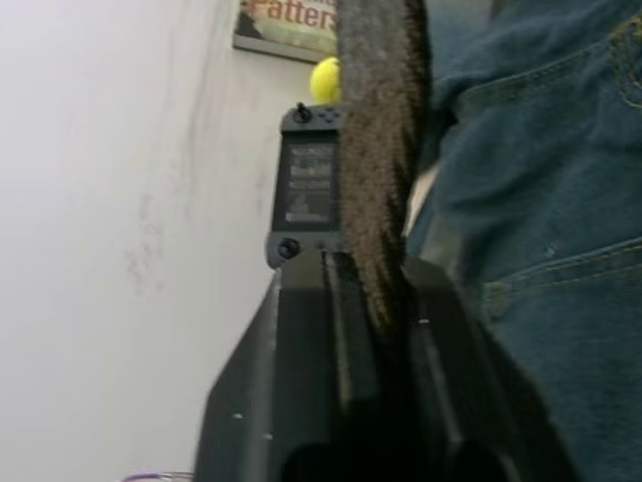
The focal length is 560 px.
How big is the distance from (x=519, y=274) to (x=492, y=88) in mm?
98

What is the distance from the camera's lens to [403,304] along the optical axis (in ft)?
0.23

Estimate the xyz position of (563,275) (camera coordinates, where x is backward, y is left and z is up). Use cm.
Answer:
(-21.9, -9.7, -1.4)

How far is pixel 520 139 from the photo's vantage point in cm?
25.7

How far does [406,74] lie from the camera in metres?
0.07

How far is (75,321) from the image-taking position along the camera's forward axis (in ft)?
2.07

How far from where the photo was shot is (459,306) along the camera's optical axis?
6.9 cm

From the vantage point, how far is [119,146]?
2.237ft

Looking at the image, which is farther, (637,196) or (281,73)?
(281,73)

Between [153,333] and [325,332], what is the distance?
2.001ft

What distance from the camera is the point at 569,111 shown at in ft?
0.76

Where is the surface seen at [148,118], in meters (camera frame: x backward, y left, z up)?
(-0.694, 0.216, 0.153)

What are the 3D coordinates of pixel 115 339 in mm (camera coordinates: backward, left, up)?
(-630, 232, -111)

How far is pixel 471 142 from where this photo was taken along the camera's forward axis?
283mm

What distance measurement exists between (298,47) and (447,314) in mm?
690

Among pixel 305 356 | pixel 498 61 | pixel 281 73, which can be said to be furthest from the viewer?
pixel 281 73

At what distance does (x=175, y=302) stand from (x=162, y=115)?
0.23 meters

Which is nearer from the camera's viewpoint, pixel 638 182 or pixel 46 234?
pixel 638 182

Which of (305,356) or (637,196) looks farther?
(637,196)

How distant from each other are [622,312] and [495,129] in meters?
0.12

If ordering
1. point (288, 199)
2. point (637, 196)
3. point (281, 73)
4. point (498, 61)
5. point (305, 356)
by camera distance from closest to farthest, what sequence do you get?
point (305, 356)
point (637, 196)
point (498, 61)
point (288, 199)
point (281, 73)

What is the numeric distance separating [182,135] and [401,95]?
0.66 m

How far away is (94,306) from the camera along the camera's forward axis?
0.64 metres
